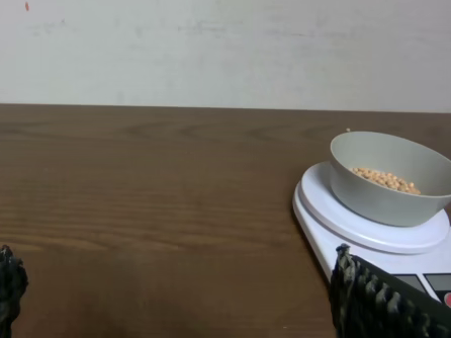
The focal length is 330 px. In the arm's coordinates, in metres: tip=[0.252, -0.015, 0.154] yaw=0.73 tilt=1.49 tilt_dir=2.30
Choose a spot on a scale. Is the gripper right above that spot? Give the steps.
Scale: pixel (424, 253)
Where the gripper would land: below the picture
Offset right in the picture ≈ 0.230 m
Offset up in the picture ≈ 0.146 m
Picture right, in the arm's axes = (cos(yaw), sin(yaw)) = (cos(0.73), sin(0.73)) = (0.745, 0.667)
Picture up, in the arm's axes = (-sin(yaw), cos(yaw)) = (-0.667, 0.745)
Move = offset right × picture right + offset up × picture up = 0.230 × (0.745, 0.667) + 0.146 × (-0.667, 0.745) = (0.074, 0.262) m
Goal = tip + move = (0.252, -0.015) + (0.074, 0.262) = (0.326, 0.247) m
Distance to move = √(0.074² + 0.262²) = 0.272 m
Lined up (within 0.02 m)? 0.272 ≥ 0.02, so no
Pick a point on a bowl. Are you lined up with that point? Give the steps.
Bowl: pixel (383, 152)
Where the gripper would land: below the picture
Offset right in the picture ≈ 0.231 m
Offset up in the picture ≈ 0.251 m
Picture right, in the arm's axes = (cos(yaw), sin(yaw)) = (cos(0.73), sin(0.73)) = (0.745, 0.667)
Picture up, in the arm's axes = (-sin(yaw), cos(yaw)) = (-0.667, 0.745)
Move = offset right × picture right + offset up × picture up = 0.231 × (0.745, 0.667) + 0.251 × (-0.667, 0.745) = (0.005, 0.341) m
Goal = tip + move = (0.252, -0.015) + (0.005, 0.341) = (0.257, 0.326) m
Distance to move = √(0.005² + 0.341²) = 0.341 m
Lined up (within 0.02 m)? 0.341 ≥ 0.02, so no
